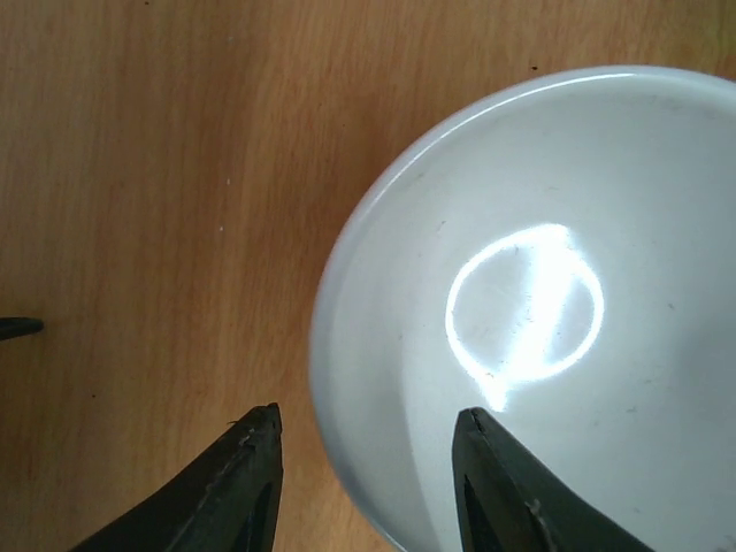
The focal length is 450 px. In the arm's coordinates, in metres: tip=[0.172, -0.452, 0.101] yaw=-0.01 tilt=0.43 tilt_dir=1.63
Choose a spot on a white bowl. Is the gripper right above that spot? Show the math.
White bowl: pixel (533, 270)
Going straight down, the gripper lands at: (368, 421)
Error right in the image ≈ 0.048 m
Error up in the image ≈ 0.034 m
Image right, in the arm's axes = (cos(yaw), sin(yaw)) = (cos(-0.01), sin(-0.01)) = (1.000, -0.010)
Image up, in the arm's axes = (-sin(yaw), cos(yaw)) = (0.010, 1.000)
Move = error right × image right + error up × image up = 0.048 × (1.000, -0.010) + 0.034 × (0.010, 1.000) = (0.048, 0.034) m
Goal = tip + move = (0.172, -0.452) + (0.048, 0.034) = (0.220, -0.418) m
Distance to move = √(0.048² + 0.034²) = 0.059 m
Lined up (within 0.02 m)? 0.059 ≥ 0.02, so no
